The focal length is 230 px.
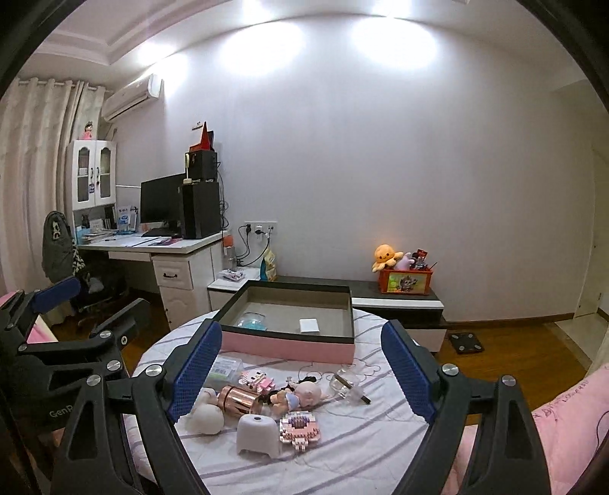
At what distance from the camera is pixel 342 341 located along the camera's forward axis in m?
0.38

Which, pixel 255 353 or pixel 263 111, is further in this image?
pixel 263 111

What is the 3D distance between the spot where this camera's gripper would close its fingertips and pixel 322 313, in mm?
441

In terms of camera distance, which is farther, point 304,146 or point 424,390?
point 304,146

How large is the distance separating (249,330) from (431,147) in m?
1.55

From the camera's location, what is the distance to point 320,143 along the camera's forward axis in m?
1.38

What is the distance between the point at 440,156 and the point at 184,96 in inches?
80.55

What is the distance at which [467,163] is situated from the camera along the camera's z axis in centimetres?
120.9

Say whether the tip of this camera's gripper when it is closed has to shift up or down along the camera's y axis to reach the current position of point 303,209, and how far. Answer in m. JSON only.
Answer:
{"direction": "up", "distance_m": 0.373}

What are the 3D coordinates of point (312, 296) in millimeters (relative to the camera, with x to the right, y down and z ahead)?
(33, 90, 599)

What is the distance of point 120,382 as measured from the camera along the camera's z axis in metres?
0.06

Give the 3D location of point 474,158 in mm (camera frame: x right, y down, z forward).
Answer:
(1221, -718, 1184)

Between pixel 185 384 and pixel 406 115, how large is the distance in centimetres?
170.1

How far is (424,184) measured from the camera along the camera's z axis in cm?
132.0

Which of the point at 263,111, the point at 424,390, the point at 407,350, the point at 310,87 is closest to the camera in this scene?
the point at 424,390

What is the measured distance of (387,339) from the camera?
0.11 m

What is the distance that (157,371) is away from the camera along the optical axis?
2.75 inches

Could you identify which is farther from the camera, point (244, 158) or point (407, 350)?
point (244, 158)

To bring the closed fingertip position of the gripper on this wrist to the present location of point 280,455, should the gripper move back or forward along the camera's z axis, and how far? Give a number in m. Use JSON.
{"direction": "forward", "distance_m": 0.080}

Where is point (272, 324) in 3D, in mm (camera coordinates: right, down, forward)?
(-61, 141, 512)

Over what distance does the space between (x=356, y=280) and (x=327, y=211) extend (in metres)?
0.51

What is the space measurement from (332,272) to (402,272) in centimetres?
49.2

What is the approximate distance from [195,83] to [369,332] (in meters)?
2.13

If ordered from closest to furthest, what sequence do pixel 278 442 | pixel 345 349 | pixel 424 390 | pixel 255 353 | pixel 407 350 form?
pixel 424 390 → pixel 407 350 → pixel 278 442 → pixel 345 349 → pixel 255 353

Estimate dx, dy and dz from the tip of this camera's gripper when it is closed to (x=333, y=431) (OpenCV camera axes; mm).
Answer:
(43, 186, 116)

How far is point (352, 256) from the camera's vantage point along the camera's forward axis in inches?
60.69

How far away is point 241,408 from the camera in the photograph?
0.26 m
